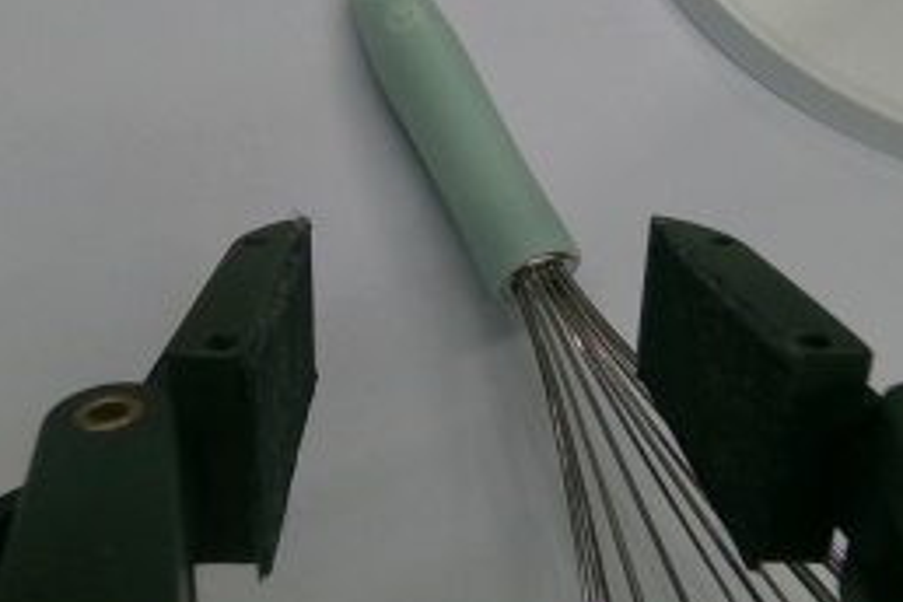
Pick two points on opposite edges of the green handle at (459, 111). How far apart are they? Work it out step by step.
True size ≈ 2.2 cm
Edge pixels: (412, 138), (488, 95)
Apparent size = sqrt((488 - 412)^2 + (138 - 95)^2) = 87 px
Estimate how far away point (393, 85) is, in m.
0.200
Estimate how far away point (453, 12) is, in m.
0.238
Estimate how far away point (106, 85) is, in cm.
20.2
